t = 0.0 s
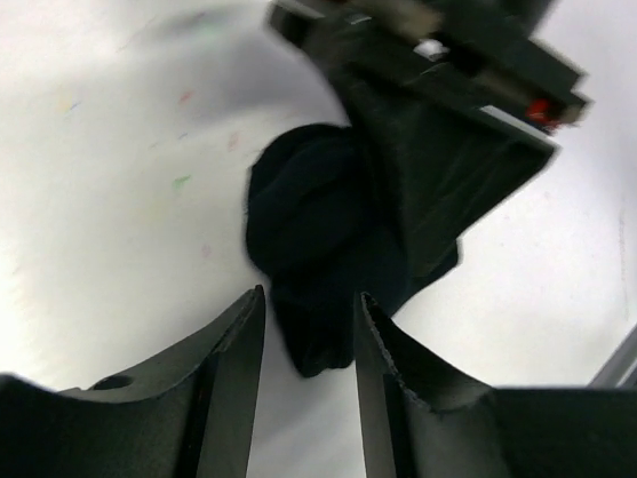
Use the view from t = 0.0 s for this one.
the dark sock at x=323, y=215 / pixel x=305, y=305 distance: 38 millimeters
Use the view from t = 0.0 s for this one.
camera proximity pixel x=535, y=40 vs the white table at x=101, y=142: pixel x=535, y=40
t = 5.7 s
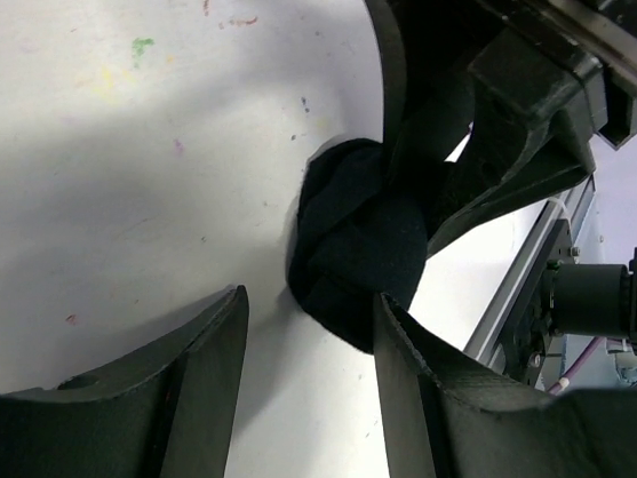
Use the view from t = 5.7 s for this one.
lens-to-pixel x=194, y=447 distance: 92 millimeters
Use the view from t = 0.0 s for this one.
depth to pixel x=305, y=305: 178 millimeters
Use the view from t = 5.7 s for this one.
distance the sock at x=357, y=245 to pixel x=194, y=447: 91 millimeters
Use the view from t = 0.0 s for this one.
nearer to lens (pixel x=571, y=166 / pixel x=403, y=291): pixel x=403, y=291
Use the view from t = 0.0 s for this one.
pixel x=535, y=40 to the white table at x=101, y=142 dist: 157 millimeters
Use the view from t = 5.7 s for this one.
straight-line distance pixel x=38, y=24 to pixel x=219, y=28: 57 millimeters
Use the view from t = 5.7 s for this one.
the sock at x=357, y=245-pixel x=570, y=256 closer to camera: the sock at x=357, y=245
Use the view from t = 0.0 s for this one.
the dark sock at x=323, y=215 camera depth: 186 millimeters
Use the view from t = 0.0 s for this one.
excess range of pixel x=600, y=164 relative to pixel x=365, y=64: 219 millimeters
